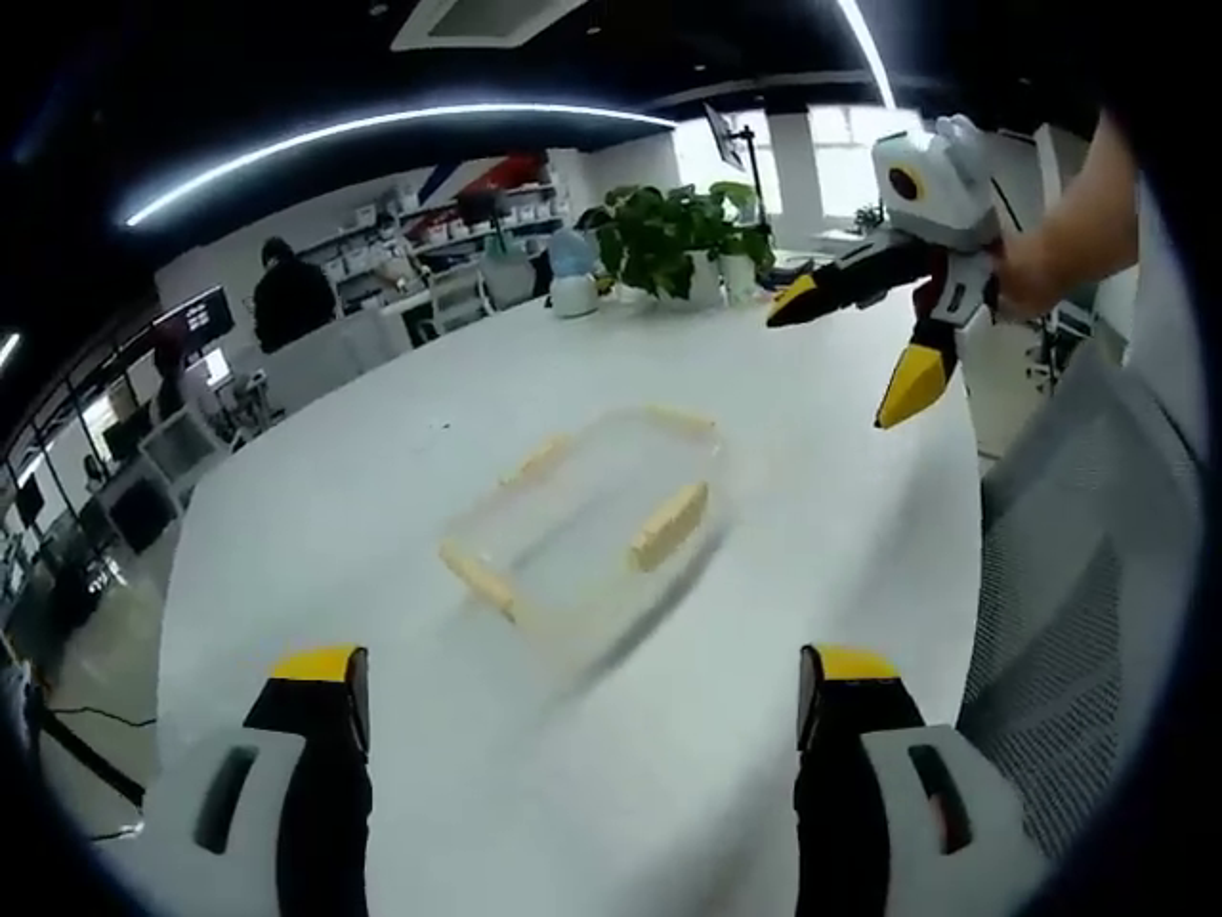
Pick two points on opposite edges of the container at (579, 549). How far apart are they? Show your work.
Real size ≈ 13.8 cm
Opposite edges: (540, 448), (673, 604)
Apparent size = √((673 - 540)² + (604 - 448)²) = 205 px
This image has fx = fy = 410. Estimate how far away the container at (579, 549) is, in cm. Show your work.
Depth = focal length × real size / apparent size = 410 × 13.8 / 205 = 27.6 cm
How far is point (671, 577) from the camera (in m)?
0.26
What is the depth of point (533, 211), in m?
4.62
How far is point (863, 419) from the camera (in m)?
0.36
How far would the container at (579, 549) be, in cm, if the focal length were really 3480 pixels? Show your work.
Depth = focal length × real size / apparent size = 3480 × 13.8 / 205 = 234.3 cm
